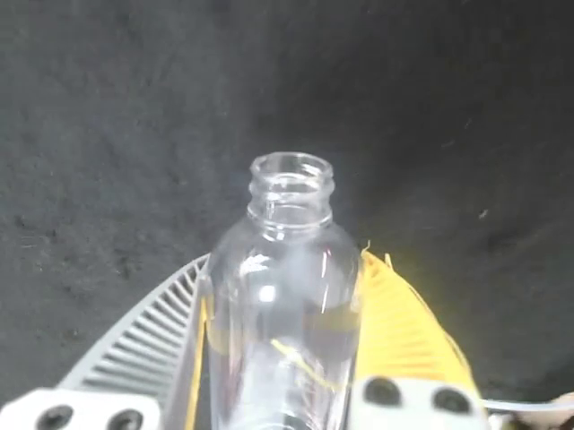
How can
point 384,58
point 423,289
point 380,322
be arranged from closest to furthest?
point 380,322
point 384,58
point 423,289

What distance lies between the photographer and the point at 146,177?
0.519ft

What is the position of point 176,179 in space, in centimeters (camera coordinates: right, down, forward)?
(-3.9, -1.2, 15.8)

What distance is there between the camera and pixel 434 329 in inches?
3.75

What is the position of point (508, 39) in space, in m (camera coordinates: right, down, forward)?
(0.076, -0.056, 0.135)

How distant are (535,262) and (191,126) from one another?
0.148m

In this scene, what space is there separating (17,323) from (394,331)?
0.582 feet

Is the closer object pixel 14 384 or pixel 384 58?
pixel 384 58

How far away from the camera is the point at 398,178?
0.155 metres

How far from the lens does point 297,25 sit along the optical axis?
5.29 inches

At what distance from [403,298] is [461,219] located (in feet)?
0.225

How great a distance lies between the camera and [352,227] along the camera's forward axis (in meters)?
0.164

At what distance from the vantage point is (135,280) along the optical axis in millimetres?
179

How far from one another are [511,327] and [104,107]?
0.191 m

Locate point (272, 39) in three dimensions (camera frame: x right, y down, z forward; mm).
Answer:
(-1, -57, 136)

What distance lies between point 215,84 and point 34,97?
0.066 meters

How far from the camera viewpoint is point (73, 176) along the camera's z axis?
160mm

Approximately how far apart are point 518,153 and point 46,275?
198mm

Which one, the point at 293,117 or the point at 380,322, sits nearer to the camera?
the point at 380,322

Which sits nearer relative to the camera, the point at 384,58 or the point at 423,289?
the point at 384,58

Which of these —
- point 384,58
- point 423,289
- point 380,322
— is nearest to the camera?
point 380,322

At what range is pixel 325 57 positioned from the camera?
13.9 centimetres

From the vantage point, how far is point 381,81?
141 millimetres
